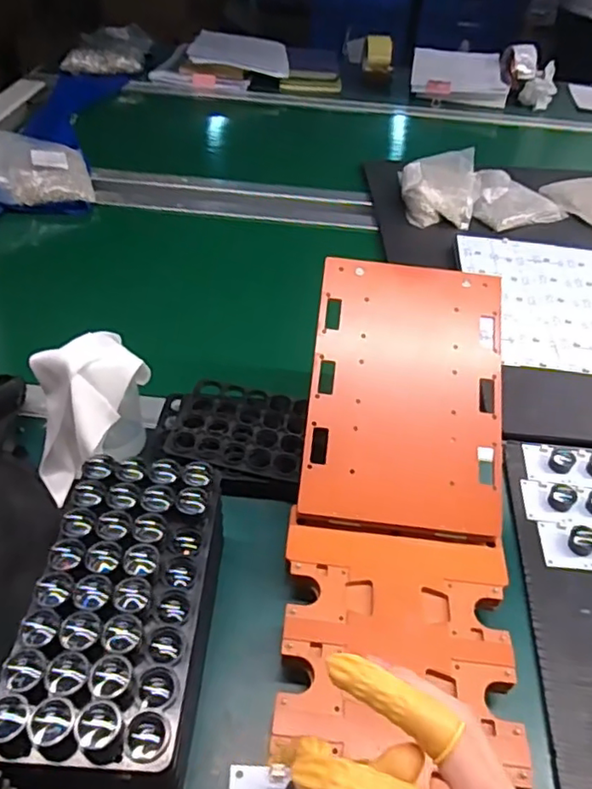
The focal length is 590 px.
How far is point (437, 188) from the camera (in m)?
0.906
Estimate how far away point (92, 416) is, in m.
0.456
